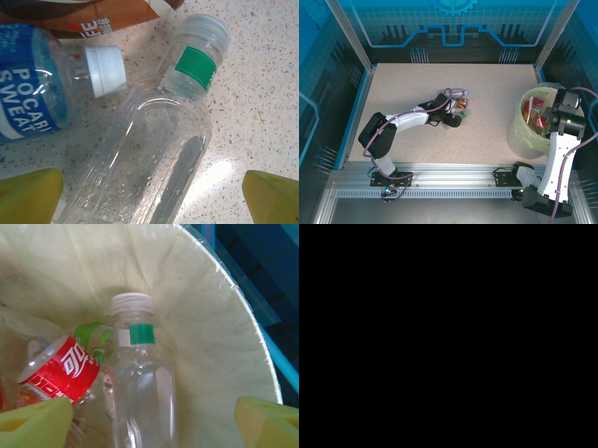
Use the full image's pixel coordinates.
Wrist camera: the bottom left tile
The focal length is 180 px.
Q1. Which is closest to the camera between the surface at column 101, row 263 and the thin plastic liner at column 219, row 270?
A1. The thin plastic liner at column 219, row 270 is closer.

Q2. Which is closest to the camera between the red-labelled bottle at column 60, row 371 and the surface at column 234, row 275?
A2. The red-labelled bottle at column 60, row 371 is closer.

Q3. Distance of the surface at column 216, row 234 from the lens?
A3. It's 200 millimeters away.

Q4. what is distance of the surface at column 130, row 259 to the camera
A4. 154 millimeters or so.

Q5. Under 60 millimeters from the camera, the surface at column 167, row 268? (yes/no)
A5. no

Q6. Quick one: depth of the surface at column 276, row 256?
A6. Roughly 173 millimeters from the viewpoint.

